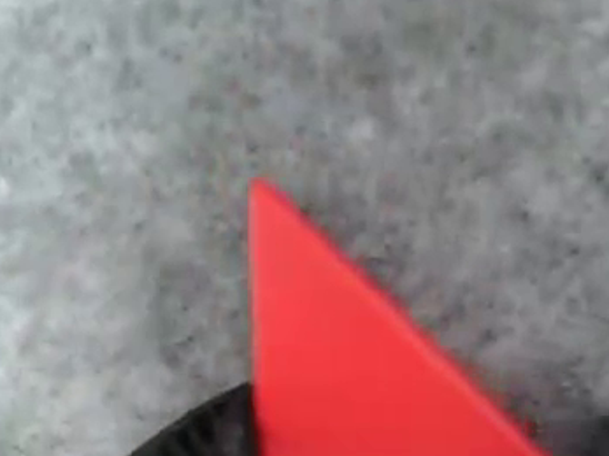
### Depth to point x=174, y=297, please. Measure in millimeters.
113

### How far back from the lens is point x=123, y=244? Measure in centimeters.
11.2

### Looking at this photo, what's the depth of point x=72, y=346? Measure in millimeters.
115

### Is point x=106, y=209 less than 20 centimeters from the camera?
Yes.

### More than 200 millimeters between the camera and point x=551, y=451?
No.

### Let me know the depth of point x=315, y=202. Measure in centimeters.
10.9

